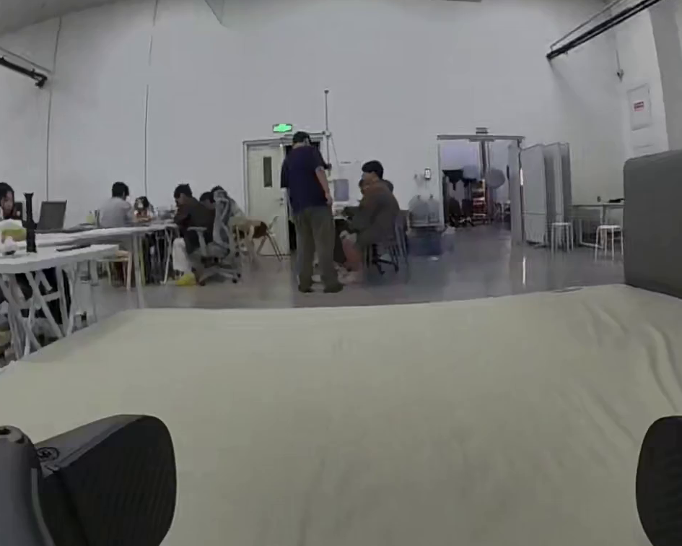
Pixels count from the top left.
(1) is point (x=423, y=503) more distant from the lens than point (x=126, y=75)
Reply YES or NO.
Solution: NO.
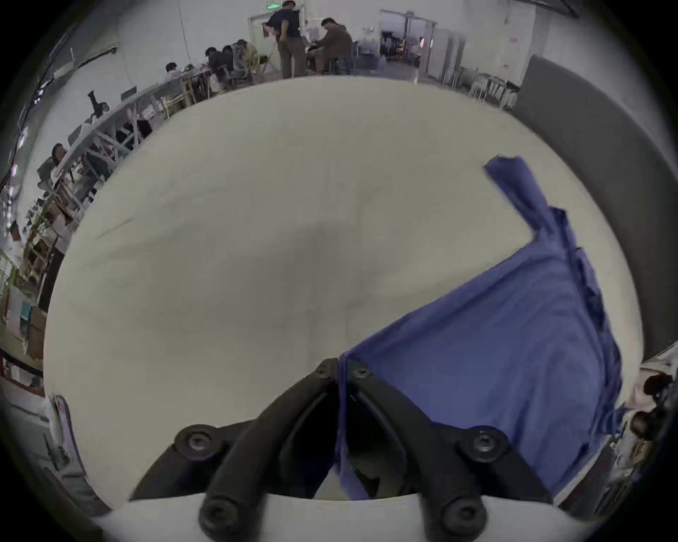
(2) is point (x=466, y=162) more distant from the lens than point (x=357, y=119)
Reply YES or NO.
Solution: NO.
